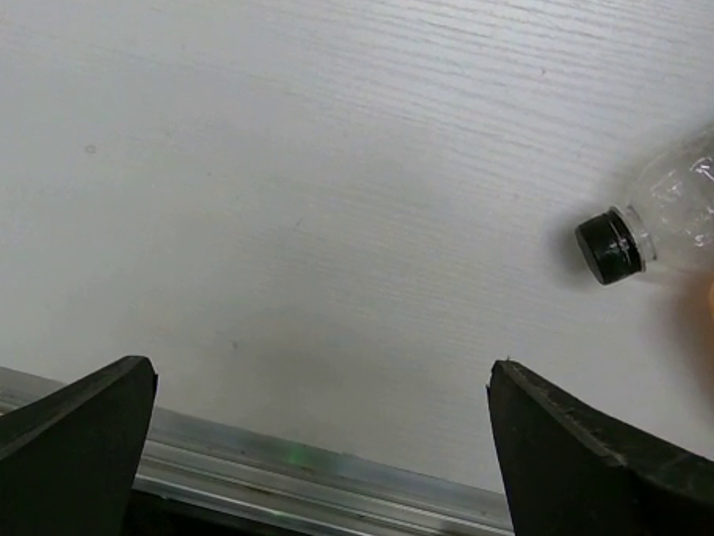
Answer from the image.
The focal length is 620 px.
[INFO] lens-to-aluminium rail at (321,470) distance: 34 cm
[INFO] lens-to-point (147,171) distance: 30 cm
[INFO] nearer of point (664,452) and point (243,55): point (664,452)
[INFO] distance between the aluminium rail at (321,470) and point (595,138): 22 cm
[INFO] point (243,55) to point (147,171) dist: 7 cm
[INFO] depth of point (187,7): 29 cm
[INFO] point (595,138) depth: 29 cm
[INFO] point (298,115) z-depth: 30 cm
